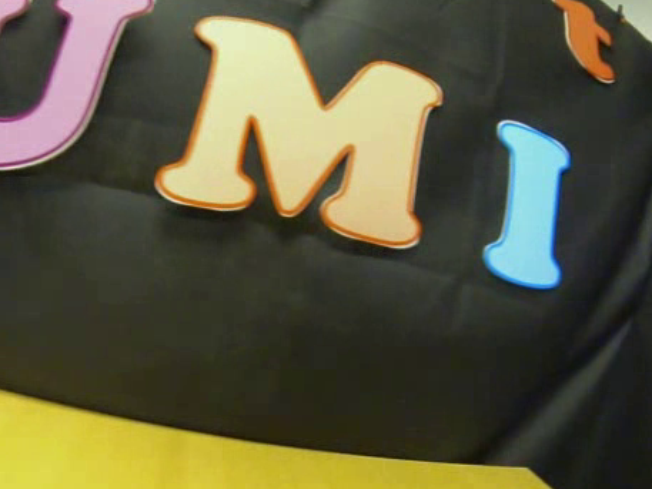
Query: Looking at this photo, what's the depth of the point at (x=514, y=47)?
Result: 658 mm
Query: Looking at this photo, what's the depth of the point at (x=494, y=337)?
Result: 647 mm
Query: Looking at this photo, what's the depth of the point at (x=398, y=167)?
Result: 592 mm
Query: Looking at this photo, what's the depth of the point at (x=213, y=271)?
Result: 525 mm
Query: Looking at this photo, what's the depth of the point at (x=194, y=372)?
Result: 524 mm
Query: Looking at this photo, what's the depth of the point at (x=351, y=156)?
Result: 572 mm
